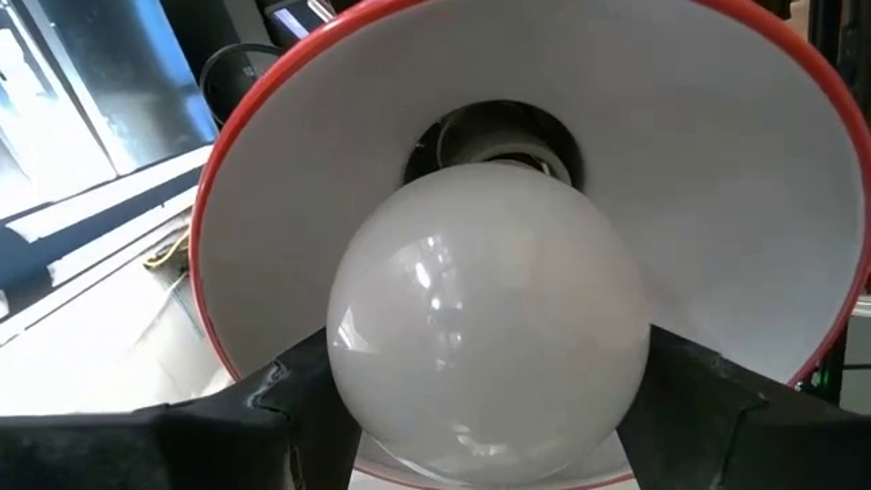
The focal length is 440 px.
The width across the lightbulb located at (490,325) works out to 0.055m.
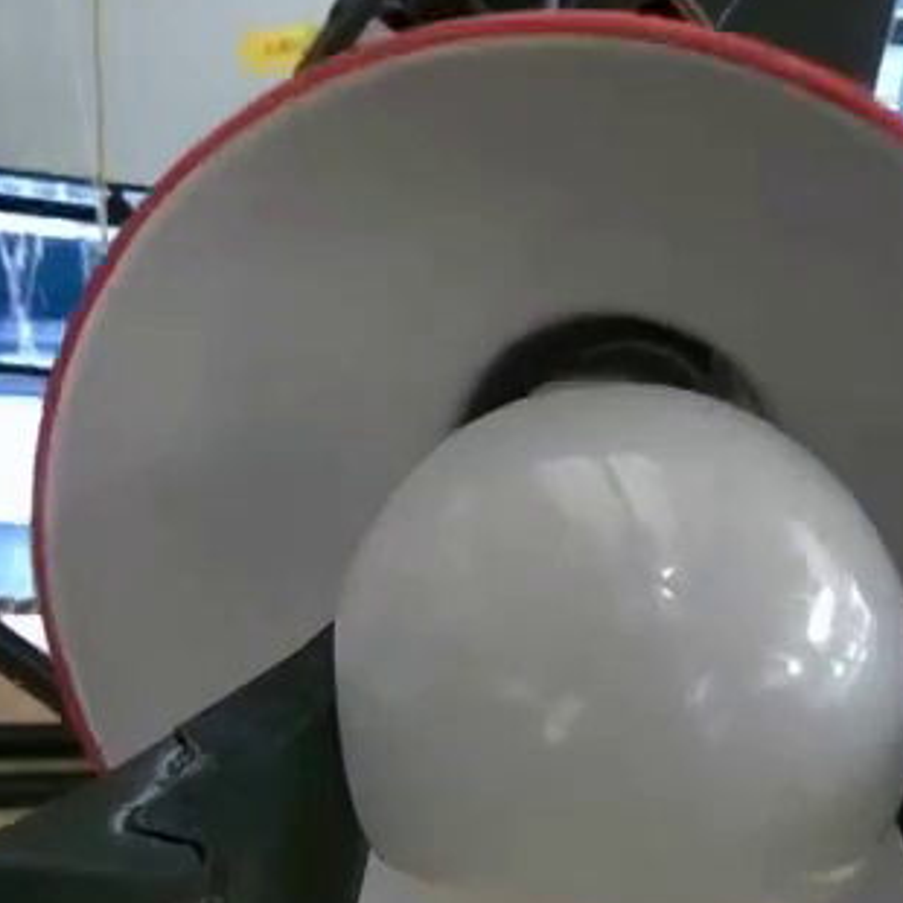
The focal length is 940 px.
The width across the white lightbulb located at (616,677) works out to 0.051m.
